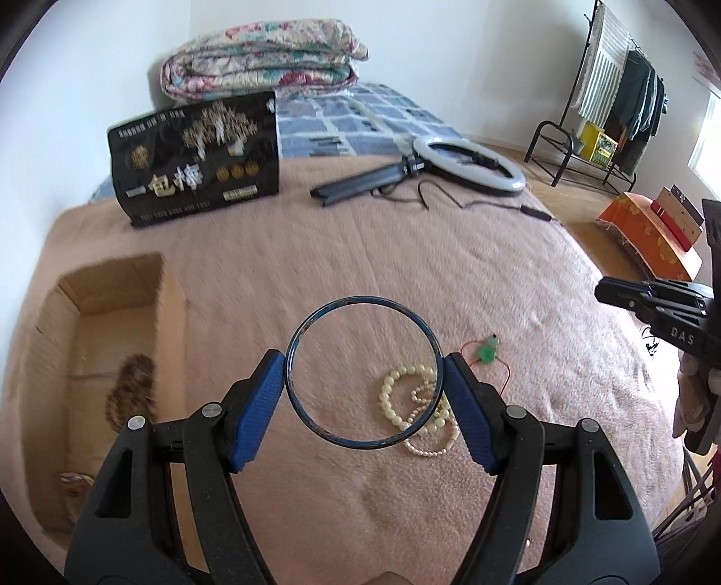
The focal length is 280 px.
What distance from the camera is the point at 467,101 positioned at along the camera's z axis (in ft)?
4.51

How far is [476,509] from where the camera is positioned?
0.14 meters

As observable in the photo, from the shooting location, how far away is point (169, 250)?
274mm

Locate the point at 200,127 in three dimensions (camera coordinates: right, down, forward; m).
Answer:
(-0.195, -0.189, 0.254)

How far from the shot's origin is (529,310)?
278 millimetres

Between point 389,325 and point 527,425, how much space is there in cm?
18.6

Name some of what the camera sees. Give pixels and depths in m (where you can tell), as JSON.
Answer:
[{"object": "open brown cardboard box", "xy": [108, 360]}, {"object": "pink blanket", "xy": [406, 252], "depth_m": 0.314}, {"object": "thin dark-blue round bangle", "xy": [363, 372]}]

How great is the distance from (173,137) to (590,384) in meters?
0.57

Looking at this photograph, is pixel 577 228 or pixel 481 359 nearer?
pixel 481 359

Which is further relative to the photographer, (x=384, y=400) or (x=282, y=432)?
(x=384, y=400)

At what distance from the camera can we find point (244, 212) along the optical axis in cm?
33.1

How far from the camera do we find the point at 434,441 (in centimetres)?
18.3

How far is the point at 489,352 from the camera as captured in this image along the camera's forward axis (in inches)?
9.35

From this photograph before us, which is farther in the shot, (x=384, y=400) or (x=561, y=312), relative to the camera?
(x=561, y=312)

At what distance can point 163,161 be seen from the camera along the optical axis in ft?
0.83

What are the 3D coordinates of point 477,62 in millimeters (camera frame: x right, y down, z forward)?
(696, -1333, 1159)

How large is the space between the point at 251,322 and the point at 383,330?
118 mm

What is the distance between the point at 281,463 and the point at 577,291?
1.351ft
